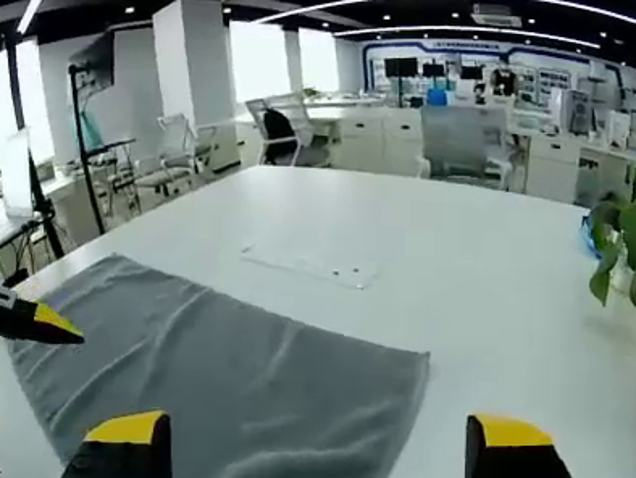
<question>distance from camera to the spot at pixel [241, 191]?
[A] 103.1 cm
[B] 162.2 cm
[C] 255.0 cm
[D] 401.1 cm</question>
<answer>[A] 103.1 cm</answer>
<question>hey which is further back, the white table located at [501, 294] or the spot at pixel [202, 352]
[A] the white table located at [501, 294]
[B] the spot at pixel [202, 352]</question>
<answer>[A] the white table located at [501, 294]</answer>
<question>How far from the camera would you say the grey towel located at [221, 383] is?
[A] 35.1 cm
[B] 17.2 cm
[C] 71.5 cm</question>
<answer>[A] 35.1 cm</answer>
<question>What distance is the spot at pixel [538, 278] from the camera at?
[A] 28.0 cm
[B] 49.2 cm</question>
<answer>[B] 49.2 cm</answer>
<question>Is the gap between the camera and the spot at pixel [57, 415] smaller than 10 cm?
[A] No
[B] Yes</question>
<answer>[A] No</answer>
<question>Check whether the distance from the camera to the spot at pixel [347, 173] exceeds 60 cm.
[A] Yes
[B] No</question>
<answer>[A] Yes</answer>
